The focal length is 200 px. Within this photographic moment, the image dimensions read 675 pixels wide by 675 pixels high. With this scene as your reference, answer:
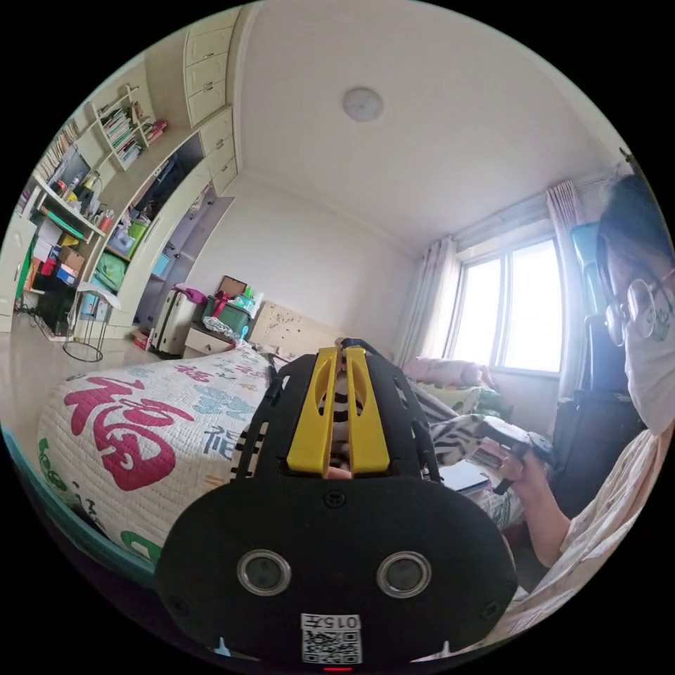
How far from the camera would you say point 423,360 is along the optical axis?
244.7 cm

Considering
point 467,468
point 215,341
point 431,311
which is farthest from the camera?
point 431,311

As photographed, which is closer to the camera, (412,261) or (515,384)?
(515,384)

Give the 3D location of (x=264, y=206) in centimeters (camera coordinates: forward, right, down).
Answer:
(306.1, -148.4, -265.4)

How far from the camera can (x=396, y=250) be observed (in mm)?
4046

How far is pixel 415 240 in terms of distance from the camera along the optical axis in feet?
12.513

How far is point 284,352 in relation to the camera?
2967 millimetres

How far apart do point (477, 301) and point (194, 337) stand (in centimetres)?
429.7

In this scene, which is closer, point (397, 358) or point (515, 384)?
point (515, 384)

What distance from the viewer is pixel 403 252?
4099 mm

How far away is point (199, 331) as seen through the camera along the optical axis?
7.026ft

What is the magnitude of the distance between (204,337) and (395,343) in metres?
3.359

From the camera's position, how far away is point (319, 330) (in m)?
3.465

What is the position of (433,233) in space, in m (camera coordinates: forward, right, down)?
(3.441, 1.895, -2.296)

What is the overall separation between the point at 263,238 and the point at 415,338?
3.235m

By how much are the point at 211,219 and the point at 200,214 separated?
0.250 metres

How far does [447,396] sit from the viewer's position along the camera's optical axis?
1.615 m

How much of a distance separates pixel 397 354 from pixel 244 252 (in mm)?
3349

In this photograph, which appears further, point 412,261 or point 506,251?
point 412,261

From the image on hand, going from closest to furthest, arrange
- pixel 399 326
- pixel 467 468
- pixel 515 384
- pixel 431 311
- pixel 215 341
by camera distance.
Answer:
pixel 467 468 → pixel 515 384 → pixel 215 341 → pixel 431 311 → pixel 399 326

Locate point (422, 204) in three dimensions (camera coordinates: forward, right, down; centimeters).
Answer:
(286.0, 147.1, -254.7)

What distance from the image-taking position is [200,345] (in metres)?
2.141

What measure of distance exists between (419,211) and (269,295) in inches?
124.45
